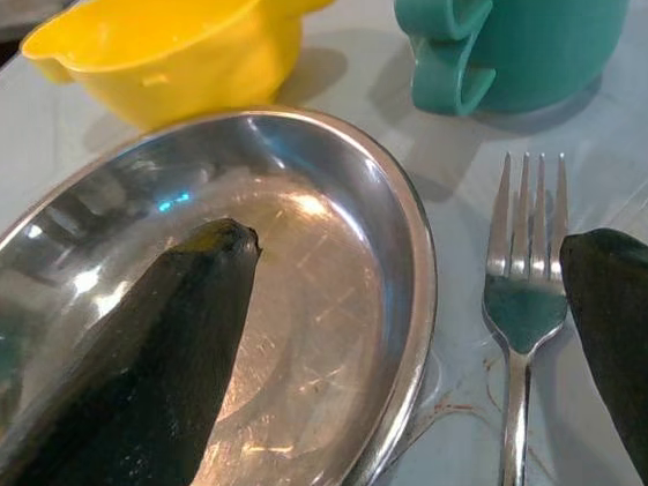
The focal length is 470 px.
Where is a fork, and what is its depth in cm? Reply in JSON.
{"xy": [526, 305], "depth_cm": 12.6}
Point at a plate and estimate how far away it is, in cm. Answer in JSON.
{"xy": [322, 389], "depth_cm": 13.0}
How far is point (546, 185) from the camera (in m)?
0.154
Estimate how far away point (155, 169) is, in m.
0.183
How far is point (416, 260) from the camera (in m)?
0.121
